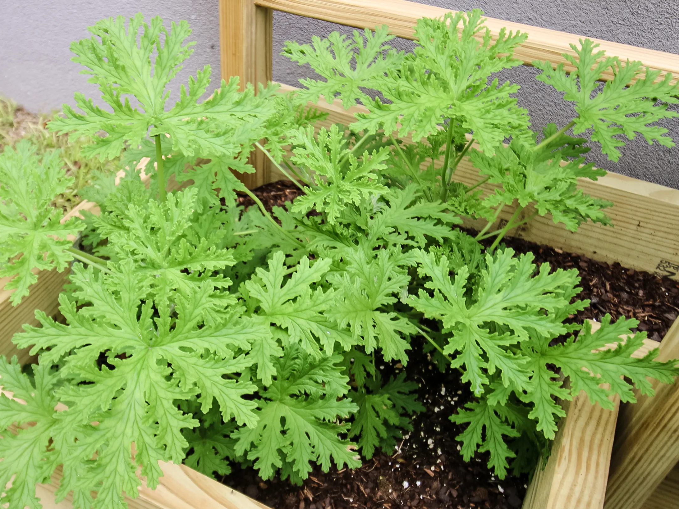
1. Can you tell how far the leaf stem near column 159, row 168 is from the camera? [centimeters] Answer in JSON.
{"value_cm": 75.8}
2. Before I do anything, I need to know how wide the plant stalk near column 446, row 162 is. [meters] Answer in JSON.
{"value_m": 0.006}
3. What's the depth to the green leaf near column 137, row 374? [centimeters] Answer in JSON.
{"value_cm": 64.6}
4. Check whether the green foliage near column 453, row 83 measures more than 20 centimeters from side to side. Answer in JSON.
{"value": false}
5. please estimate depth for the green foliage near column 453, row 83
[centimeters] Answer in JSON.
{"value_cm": 72.0}
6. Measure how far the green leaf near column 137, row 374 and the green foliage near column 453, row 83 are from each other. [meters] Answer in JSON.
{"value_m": 0.390}
